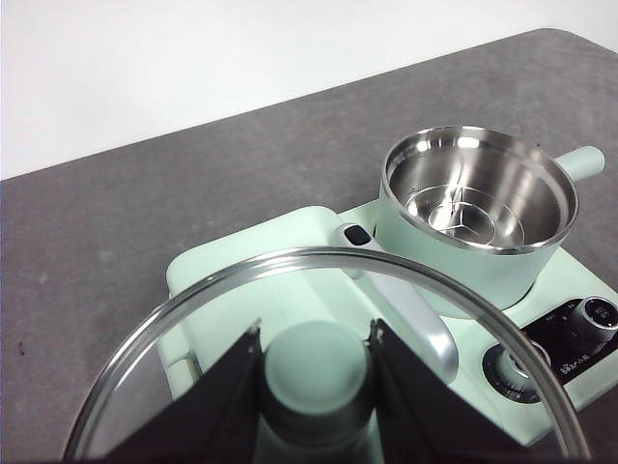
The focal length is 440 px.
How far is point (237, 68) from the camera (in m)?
0.644
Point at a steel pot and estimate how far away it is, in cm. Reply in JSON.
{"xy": [479, 207], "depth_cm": 42.6}
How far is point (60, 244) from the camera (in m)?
0.505
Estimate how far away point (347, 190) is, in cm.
57.0
